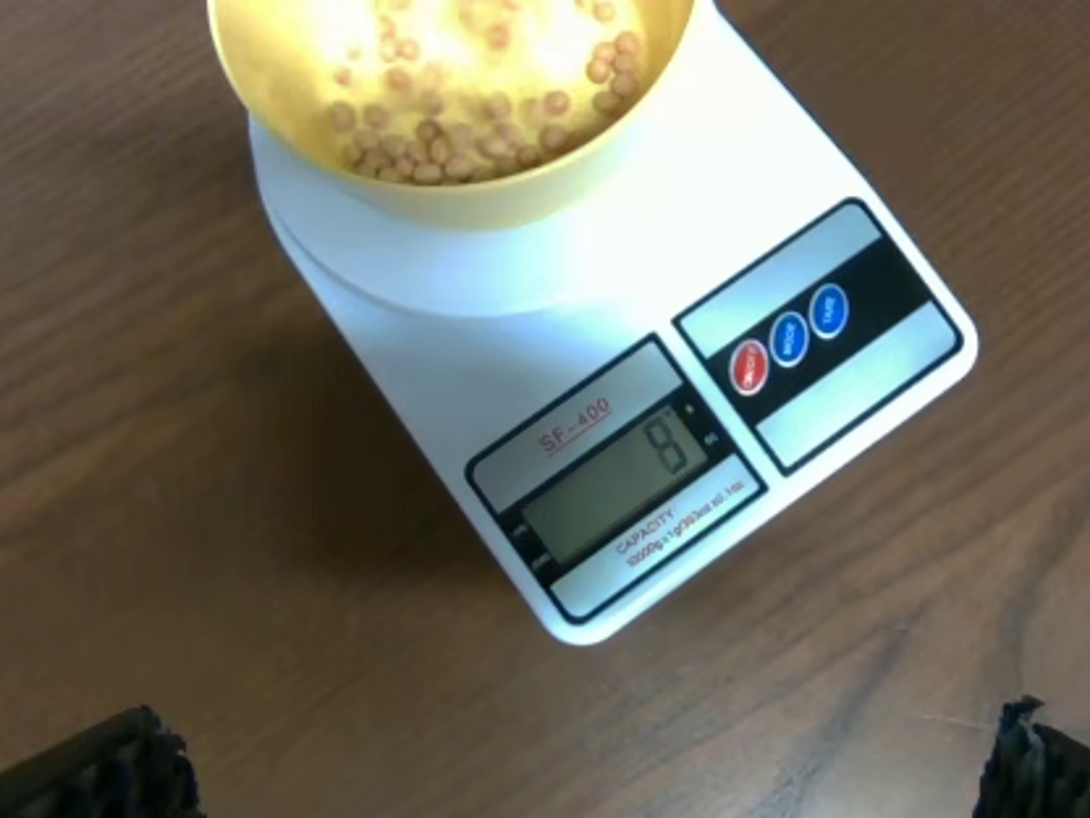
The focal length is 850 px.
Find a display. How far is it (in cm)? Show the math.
Pixel: (651, 460)
Endpoints: (540, 536), (688, 432)
Span in pixels = √((688 − 540)² + (536 − 432)²) = 181 px
Physical span ≈ 5.1 cm
Distance from the camera = focal length × physical span / span in pixels = 850 × 5.1 / 181 = 24.0 cm
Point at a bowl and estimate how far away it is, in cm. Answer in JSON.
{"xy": [260, 51], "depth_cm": 20.7}
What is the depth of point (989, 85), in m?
0.278
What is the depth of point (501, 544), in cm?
23.7
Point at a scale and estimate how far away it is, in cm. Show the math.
Pixel: (645, 355)
Endpoints: (396, 408), (803, 113)
Span in pixels = √((803 − 396)² + (408 − 113)²) = 503 px
Physical span ≈ 15.0 cm
Distance from the camera = focal length × physical span / span in pixels = 850 × 15.0 / 503 = 25.3 cm
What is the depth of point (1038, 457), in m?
0.253
